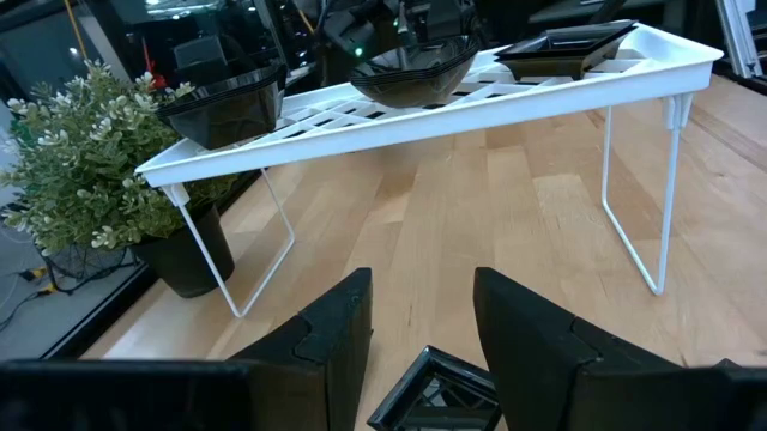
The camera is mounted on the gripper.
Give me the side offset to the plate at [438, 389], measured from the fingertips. Right by 2.1 cm.
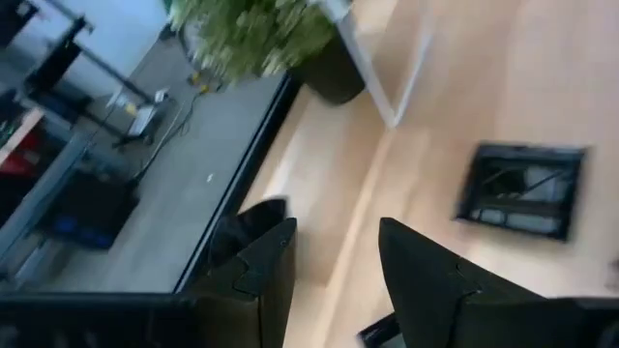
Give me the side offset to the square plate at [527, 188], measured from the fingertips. Right by 13.0 cm.
